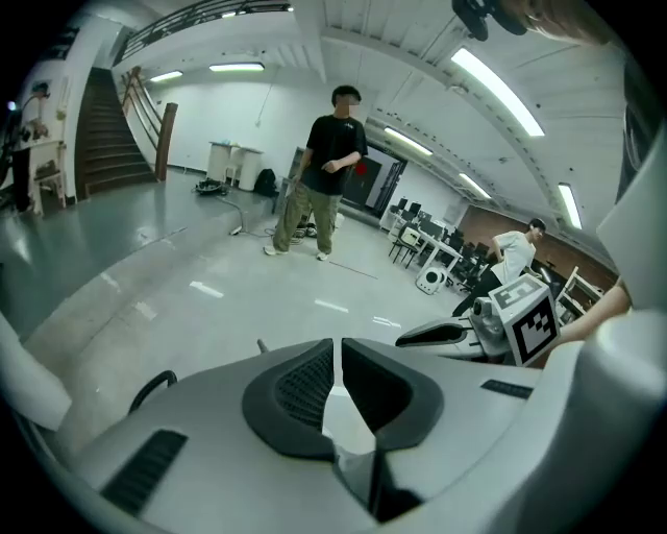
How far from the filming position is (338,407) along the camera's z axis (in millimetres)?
658

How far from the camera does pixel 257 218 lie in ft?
7.343

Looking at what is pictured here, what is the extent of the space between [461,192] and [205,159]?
25.112 feet

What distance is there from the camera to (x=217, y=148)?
204.0 cm

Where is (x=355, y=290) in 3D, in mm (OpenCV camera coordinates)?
(218, 275, 1689)

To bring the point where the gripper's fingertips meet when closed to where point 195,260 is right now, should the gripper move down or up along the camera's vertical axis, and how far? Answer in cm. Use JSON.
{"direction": "up", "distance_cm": 9.6}

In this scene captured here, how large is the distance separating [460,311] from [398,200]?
442.1 centimetres

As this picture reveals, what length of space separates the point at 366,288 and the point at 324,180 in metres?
1.232

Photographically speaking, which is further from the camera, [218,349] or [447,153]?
[447,153]

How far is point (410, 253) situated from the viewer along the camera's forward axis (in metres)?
3.870

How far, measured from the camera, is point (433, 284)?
7.515 feet

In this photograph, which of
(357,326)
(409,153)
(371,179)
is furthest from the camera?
(371,179)

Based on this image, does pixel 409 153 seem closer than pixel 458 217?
Yes

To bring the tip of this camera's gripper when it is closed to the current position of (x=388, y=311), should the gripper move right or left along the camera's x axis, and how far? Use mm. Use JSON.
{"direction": "right", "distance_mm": 539}

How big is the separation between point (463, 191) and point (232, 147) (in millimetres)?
6953

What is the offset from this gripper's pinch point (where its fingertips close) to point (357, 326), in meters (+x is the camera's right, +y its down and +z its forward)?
(0.173, 0.452, 1.123)

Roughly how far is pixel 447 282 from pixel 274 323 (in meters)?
3.999

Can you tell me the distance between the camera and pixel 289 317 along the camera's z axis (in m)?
1.062

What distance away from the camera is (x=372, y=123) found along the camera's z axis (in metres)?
3.230

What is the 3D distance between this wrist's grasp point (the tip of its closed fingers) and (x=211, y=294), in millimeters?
1211

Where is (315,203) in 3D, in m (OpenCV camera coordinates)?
(-0.206, -0.614, 1.515)

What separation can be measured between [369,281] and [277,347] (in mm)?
1412

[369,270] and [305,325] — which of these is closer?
[305,325]

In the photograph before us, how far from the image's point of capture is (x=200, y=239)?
1.176 m

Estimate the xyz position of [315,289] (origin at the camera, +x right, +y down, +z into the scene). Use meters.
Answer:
(-0.192, 0.227, 1.452)

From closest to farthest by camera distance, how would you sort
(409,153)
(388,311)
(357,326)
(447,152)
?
1. (357,326)
2. (388,311)
3. (447,152)
4. (409,153)

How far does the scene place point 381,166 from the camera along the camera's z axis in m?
5.912
